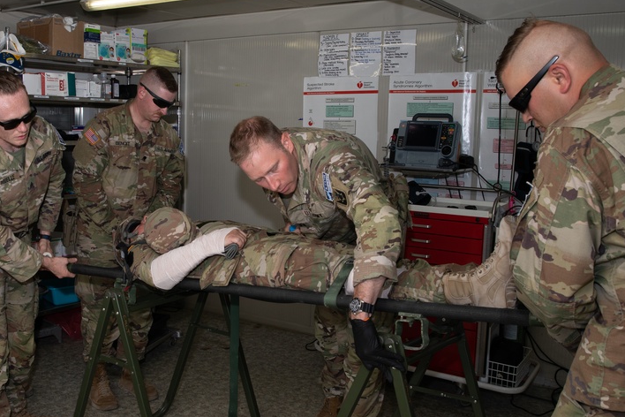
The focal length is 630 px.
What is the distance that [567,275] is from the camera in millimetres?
1414

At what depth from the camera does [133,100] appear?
143 inches

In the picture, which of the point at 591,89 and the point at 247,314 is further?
the point at 247,314

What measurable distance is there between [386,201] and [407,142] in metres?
1.98

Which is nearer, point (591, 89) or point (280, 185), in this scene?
point (591, 89)

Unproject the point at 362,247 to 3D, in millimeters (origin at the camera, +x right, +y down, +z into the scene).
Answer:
(161, 128, 2047)

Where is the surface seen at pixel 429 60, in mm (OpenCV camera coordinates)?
(773, -979, 4238)

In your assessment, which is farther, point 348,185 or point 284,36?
point 284,36

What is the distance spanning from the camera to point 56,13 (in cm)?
504

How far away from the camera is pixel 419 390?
2.25 metres

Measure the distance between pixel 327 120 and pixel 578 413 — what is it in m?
3.38

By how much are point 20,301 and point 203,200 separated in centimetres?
251

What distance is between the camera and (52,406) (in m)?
3.39

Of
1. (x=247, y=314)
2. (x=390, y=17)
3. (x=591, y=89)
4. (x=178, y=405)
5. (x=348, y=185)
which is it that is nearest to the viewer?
(x=591, y=89)

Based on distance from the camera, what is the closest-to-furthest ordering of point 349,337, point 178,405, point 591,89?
point 591,89
point 349,337
point 178,405

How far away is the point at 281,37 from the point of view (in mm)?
4797

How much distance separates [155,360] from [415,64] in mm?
2635

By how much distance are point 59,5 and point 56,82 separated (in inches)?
35.4

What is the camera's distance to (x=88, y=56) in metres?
4.45

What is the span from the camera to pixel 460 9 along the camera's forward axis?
3.79m

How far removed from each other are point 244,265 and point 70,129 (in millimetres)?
3282

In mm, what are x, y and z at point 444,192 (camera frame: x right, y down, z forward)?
(868, -106, 4192)

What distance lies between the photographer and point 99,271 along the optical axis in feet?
8.38
